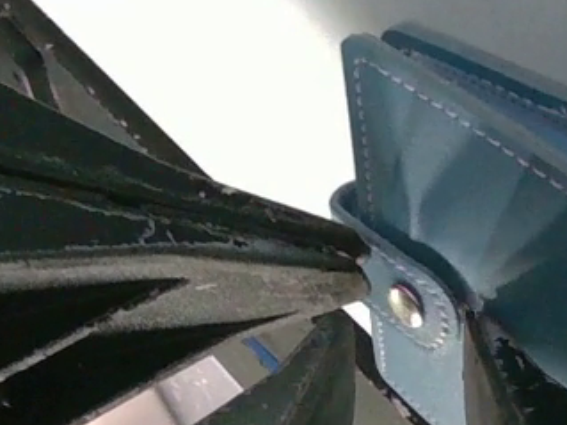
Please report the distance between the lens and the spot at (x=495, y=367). 0.105 m
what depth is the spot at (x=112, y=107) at 0.305 m
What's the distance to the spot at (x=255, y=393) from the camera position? 0.101 m
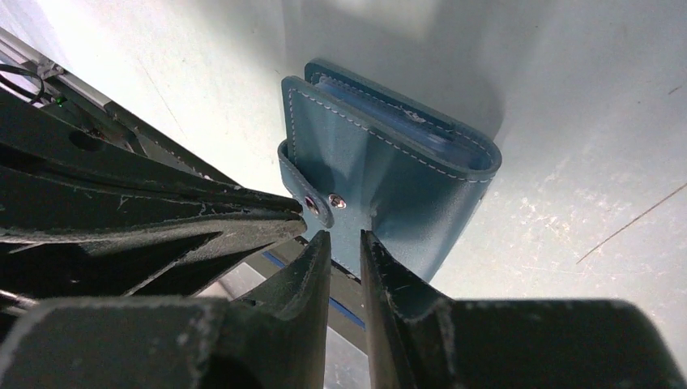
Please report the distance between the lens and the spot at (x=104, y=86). 0.292 m
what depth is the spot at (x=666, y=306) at 0.106 m
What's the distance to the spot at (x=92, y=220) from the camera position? 0.096 m
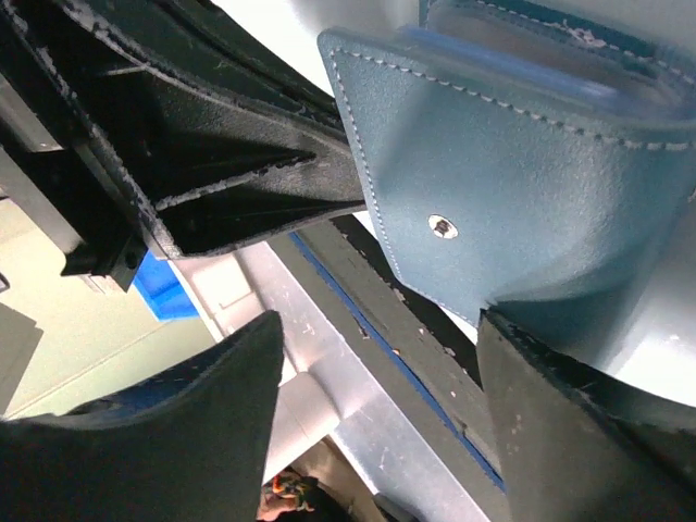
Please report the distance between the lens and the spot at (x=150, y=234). 0.149 m
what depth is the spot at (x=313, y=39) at 0.175 m
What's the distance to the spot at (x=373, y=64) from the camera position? 0.095 m
